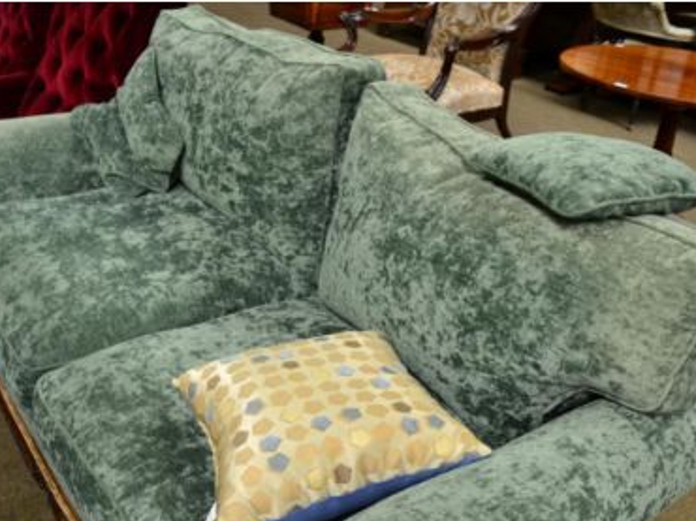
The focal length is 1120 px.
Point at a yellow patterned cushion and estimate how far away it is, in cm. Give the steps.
Location: (316, 433)
Endpoints: (211, 441), (463, 426)
Apparent span = sqrt((463 - 211)^2 + (441 - 426)^2) = 252 px
Actual span ≈ 40.9 cm
Depth = focal length * actual span / apparent span = 1120 * 40.9 / 252 = 181.8 cm
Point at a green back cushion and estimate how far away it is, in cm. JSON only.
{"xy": [520, 279], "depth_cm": 194.3}
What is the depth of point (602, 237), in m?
1.872
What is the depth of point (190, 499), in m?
1.894
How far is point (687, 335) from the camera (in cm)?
177.3
